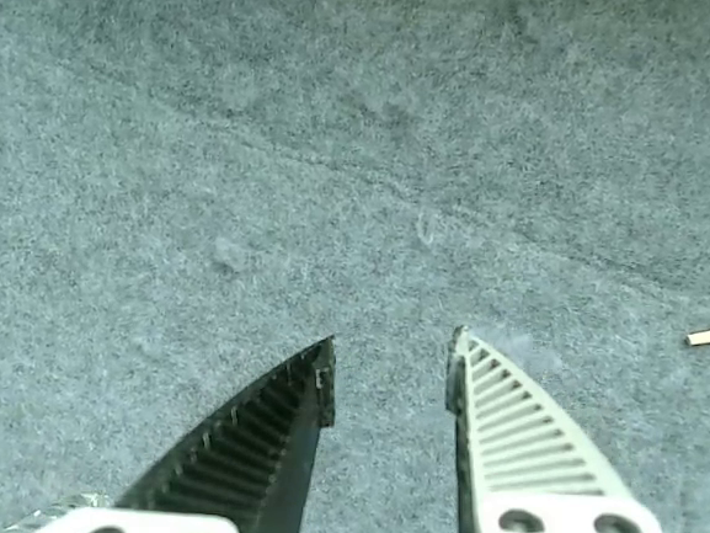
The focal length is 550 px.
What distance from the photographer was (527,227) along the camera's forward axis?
0.795 ft

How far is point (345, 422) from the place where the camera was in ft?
0.862

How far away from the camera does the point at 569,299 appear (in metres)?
0.239

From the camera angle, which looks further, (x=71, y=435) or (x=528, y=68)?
(x=71, y=435)

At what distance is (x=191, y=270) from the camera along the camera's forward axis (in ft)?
0.911

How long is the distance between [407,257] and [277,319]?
0.230ft

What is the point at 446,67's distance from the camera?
249 mm

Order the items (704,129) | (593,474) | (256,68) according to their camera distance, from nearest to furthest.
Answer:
(593,474) < (704,129) < (256,68)

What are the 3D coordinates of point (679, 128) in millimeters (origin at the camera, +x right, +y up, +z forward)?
(135, 57, 229)

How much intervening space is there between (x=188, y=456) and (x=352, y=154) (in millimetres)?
188

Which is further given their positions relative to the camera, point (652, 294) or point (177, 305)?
point (177, 305)

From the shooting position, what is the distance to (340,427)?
263mm

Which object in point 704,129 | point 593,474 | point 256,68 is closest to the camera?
point 593,474

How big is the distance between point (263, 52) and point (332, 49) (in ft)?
0.111

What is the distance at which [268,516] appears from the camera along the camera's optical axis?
0.087 meters

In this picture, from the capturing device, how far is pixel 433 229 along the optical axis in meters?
0.251

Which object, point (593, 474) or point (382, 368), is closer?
point (593, 474)

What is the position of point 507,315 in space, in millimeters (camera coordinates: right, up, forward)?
(68, -22, 245)

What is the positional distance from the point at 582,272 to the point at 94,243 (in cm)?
23.8

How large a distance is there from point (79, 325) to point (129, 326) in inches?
1.14

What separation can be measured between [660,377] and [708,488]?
0.050m

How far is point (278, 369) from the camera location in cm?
12.1

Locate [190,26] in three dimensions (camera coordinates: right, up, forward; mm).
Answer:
(-80, 117, 274)
